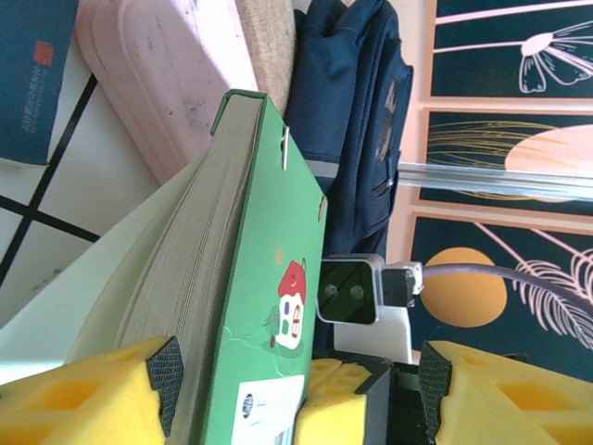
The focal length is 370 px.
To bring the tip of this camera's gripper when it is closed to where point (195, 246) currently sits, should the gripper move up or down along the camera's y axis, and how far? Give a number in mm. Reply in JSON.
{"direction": "up", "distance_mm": 28}

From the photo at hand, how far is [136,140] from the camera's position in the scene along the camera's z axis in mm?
174

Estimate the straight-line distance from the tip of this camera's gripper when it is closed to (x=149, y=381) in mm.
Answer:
36

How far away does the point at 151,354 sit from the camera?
0.080 metres

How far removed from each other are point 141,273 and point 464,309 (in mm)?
815

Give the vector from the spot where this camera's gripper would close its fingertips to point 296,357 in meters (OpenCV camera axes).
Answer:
(-0.001, 0.020, 0.056)

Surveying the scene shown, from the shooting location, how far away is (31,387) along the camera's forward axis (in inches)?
2.64

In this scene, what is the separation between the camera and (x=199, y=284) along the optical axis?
103 mm

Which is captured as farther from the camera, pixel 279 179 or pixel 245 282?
pixel 279 179

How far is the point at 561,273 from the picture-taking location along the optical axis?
0.758 meters

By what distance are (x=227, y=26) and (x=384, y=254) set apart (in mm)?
295

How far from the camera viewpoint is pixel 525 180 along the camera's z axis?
2.687ft

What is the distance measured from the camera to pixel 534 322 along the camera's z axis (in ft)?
2.446

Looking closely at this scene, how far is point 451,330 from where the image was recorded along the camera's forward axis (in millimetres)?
785

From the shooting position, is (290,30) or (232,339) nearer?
(232,339)

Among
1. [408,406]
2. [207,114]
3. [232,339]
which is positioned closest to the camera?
[232,339]

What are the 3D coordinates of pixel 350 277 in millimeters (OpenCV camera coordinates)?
(36, 34, 234)

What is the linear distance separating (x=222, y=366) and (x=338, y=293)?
0.489ft

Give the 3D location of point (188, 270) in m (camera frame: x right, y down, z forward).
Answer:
(-0.031, 0.013, 0.105)

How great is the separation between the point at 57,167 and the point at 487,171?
885mm

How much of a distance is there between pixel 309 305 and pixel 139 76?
118 millimetres

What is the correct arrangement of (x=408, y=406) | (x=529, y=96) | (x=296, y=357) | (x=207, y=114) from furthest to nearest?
1. (x=529, y=96)
2. (x=408, y=406)
3. (x=207, y=114)
4. (x=296, y=357)

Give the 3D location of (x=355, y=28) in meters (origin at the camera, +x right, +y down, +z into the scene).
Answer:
(0.042, -0.137, 0.255)

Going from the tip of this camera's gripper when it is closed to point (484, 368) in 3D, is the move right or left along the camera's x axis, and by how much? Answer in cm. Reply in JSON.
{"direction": "right", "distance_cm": 3.7}

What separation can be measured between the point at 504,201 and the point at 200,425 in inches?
35.79

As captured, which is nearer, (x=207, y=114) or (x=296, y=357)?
(x=296, y=357)

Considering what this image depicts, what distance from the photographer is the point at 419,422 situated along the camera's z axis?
202 millimetres
